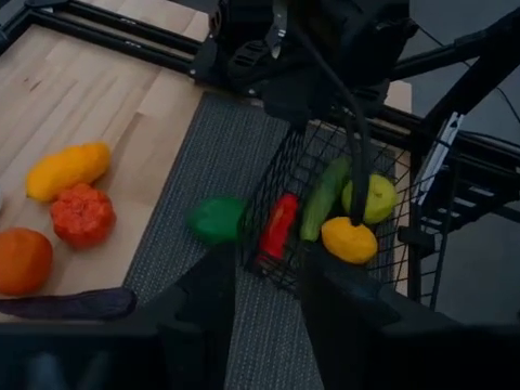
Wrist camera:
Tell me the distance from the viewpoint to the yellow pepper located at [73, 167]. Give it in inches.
17.7 in
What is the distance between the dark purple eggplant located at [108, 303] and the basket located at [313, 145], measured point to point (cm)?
40.3 cm
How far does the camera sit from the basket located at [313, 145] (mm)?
601 mm
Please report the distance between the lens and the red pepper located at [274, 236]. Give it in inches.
18.6 in
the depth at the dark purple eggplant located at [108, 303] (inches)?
15.4 in
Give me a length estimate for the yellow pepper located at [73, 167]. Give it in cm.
11.4 cm
